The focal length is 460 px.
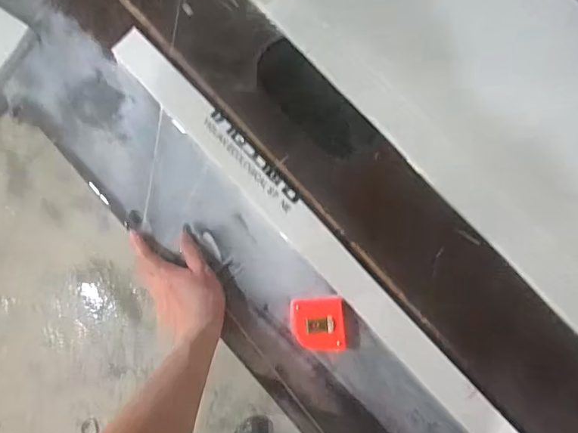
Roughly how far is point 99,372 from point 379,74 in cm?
113.4

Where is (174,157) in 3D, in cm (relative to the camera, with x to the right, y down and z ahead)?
(-14.9, -7.5, 59.8)

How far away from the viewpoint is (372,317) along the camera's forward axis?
1.805 feet

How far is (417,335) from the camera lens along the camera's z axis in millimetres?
542

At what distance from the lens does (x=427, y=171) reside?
0.57 m

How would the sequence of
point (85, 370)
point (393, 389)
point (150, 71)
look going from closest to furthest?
point (393, 389)
point (150, 71)
point (85, 370)

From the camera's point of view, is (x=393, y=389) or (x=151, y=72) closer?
(x=393, y=389)

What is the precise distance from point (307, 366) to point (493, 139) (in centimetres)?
34.2

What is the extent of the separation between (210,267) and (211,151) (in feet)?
0.48

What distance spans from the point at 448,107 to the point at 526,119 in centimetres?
8.7

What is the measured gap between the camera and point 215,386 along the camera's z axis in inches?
49.29

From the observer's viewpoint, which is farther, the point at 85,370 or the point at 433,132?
the point at 85,370

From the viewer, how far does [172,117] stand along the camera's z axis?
60.2 centimetres

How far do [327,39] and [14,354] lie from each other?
1373 millimetres

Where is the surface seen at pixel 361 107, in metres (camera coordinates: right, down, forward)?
(0.087, -0.132, 0.589)

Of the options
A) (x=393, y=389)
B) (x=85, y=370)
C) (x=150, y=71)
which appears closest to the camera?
(x=393, y=389)

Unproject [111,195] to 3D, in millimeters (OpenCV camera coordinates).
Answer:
(-233, -27, 596)

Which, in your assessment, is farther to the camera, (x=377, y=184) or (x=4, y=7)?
(x=4, y=7)

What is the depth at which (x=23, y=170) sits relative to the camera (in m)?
1.38

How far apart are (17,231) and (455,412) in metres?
1.35

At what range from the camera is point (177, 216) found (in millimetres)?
587

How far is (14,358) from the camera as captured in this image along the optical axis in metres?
1.38

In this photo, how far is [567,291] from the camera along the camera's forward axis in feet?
1.78
